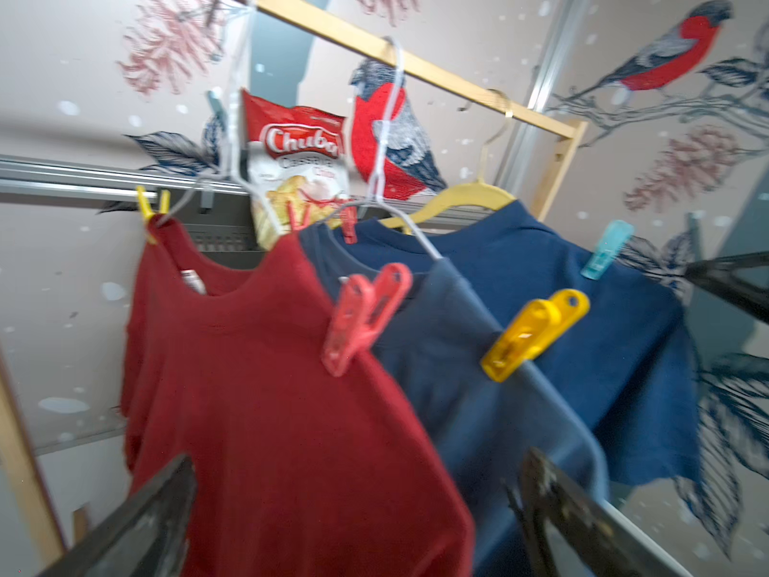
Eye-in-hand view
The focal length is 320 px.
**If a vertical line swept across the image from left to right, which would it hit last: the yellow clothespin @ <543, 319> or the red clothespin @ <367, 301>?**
the yellow clothespin

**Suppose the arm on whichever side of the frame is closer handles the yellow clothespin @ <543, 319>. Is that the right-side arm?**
yes

